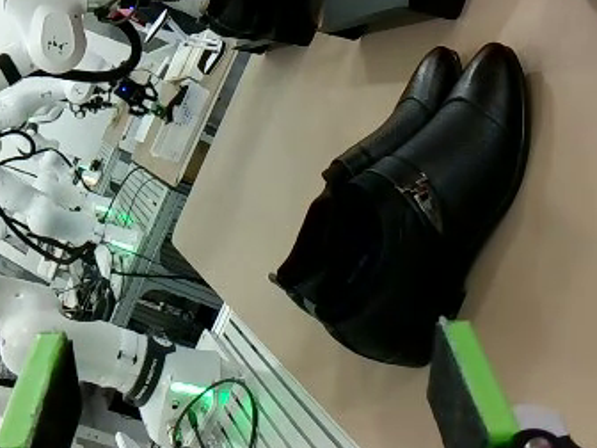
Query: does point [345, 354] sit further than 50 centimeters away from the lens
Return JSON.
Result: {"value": true}
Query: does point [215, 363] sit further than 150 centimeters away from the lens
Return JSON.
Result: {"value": false}
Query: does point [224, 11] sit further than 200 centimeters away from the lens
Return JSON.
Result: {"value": false}
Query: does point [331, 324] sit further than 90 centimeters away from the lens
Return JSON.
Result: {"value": false}
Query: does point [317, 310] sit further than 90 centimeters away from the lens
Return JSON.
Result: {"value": false}
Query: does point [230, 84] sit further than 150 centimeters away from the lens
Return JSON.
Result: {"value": true}
